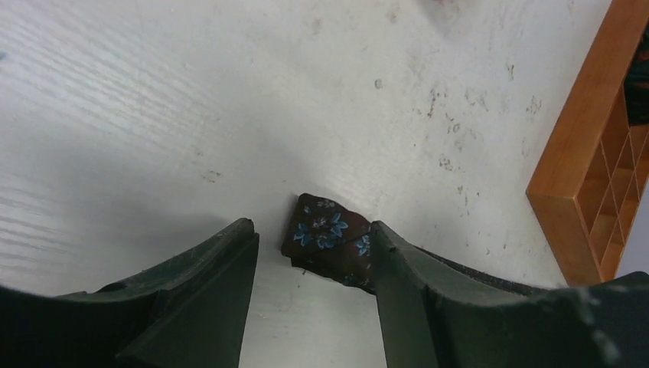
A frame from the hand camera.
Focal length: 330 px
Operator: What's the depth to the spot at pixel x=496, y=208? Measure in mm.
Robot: 347
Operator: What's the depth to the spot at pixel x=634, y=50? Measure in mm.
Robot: 403
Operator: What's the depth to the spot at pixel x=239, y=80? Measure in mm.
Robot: 168
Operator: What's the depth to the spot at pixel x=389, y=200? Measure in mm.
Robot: 246
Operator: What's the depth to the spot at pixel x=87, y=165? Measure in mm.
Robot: 135
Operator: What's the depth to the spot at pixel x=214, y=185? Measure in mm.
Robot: 168
